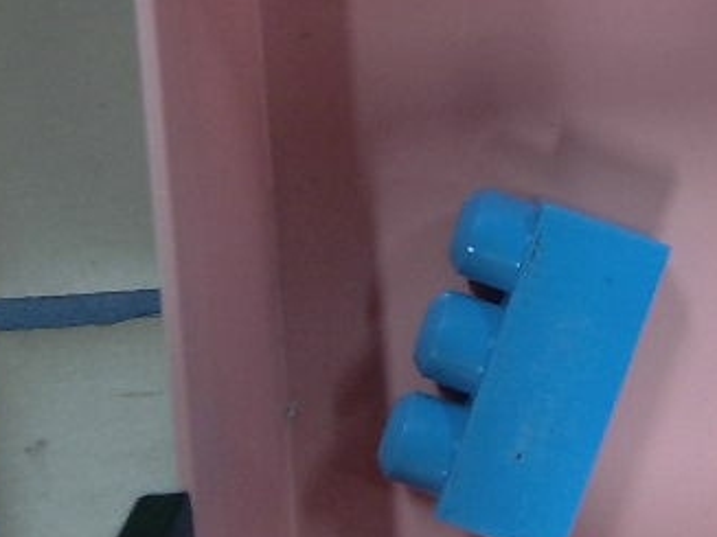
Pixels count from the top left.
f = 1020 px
I need to move sideways to line up with the blue block, and the move is 1.4 cm right.
The forward distance from the fingertips along the gripper's axis to the blue block is 12.2 cm.
